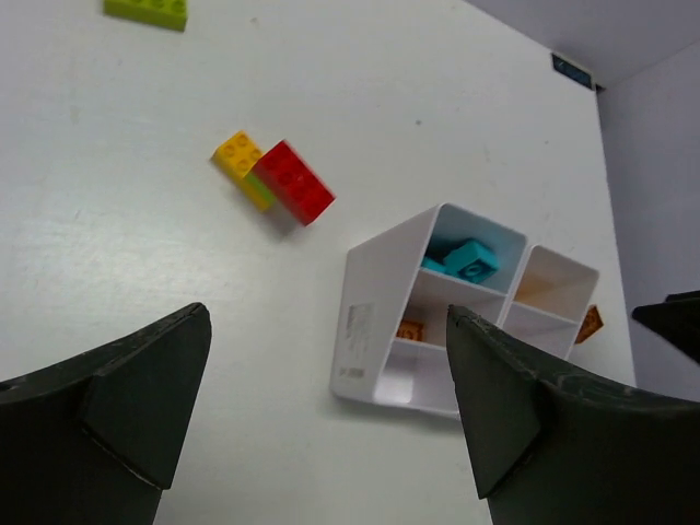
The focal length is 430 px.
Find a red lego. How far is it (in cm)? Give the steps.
Location: (282, 172)
Edge pixels: (266, 153), (321, 212)
Apparent span = √((321 - 266)² + (212 - 153)²) = 81 px
Physical span ≈ 6.2 cm
Depth = focal length × physical span / apparent span = 430 × 6.2 / 81 = 32.9 cm
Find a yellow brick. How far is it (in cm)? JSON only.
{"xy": [236, 155], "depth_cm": 36.1}
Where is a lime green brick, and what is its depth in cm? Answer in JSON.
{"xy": [171, 19], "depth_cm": 36.2}
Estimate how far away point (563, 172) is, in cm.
62.9
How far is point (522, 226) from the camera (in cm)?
55.7
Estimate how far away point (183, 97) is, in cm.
36.8
